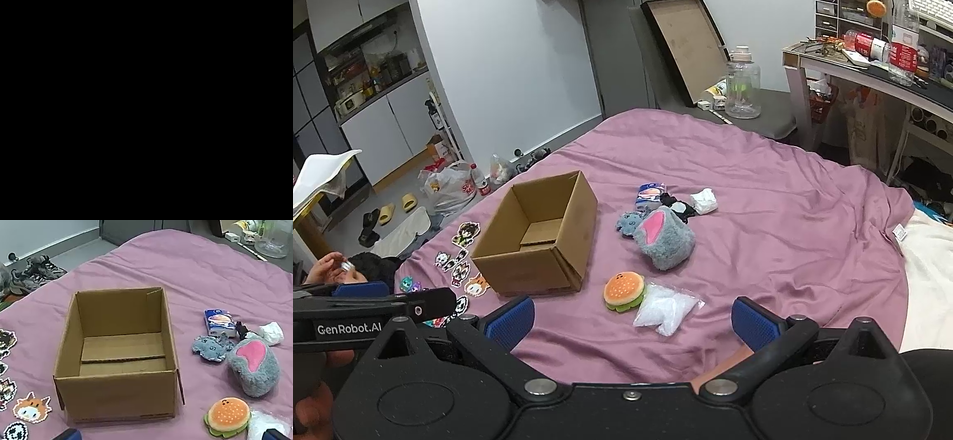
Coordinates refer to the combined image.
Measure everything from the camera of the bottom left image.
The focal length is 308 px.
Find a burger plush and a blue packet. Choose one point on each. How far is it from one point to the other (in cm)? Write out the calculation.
Burger plush: at (228, 416), depth: about 39.7 cm
Blue packet: at (219, 322), depth: about 55.1 cm
Gap across the image: about 14.3 cm
Depth gap = 55.1 - 39.7 = 15.4 cm
Total distance = sqrt(gap across the image^2 + depth gap^2) = sqrt(14.3^2 + 15.4^2) = 21.0 cm
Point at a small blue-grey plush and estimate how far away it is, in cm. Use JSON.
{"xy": [211, 348], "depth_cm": 50.7}
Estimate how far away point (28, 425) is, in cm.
39.8
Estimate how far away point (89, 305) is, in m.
0.497
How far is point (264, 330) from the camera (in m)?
0.548
